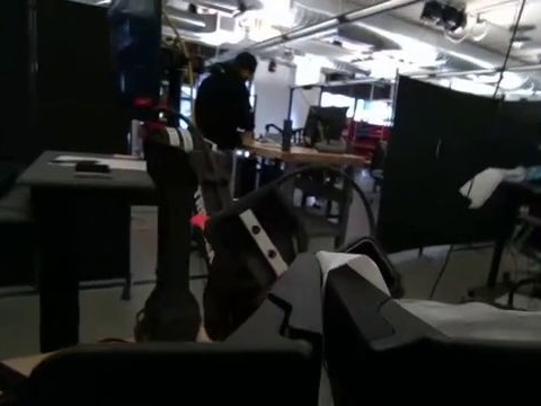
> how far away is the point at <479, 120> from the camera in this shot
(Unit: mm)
roughly 3332 mm
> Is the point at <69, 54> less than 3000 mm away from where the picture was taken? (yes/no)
yes
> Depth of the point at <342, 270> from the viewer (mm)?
roughly 89 mm
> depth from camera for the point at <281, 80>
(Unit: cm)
roughly 540.6 cm
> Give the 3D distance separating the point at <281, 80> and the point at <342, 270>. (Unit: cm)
roughly 562.2 cm
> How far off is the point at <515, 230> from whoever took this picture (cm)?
roughly 279.1 cm
